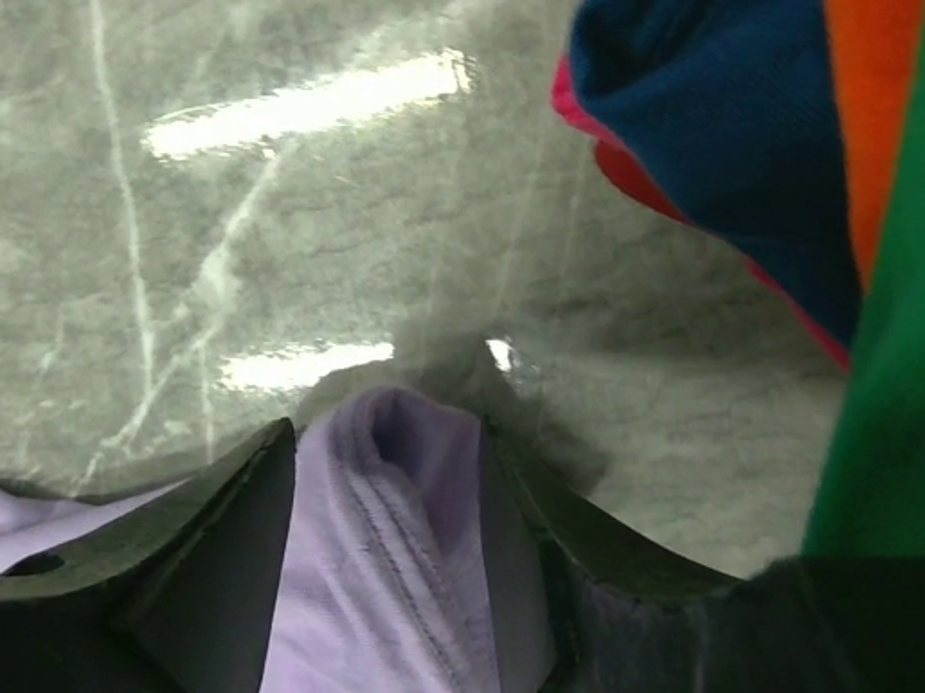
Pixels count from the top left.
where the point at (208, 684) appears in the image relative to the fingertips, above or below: below
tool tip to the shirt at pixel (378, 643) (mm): 73
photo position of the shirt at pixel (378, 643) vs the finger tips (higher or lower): lower
